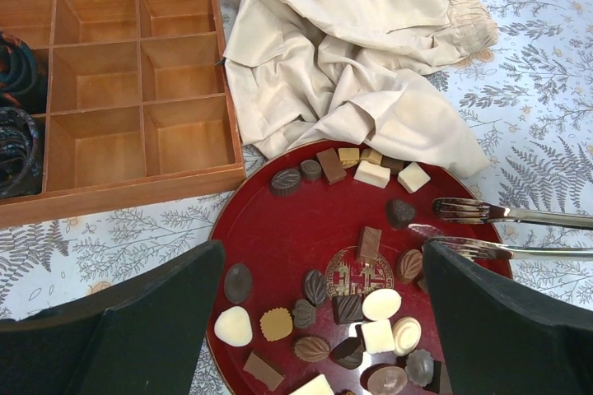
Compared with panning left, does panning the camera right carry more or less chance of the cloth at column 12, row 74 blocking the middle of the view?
less
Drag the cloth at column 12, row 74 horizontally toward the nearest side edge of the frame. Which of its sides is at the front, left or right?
left
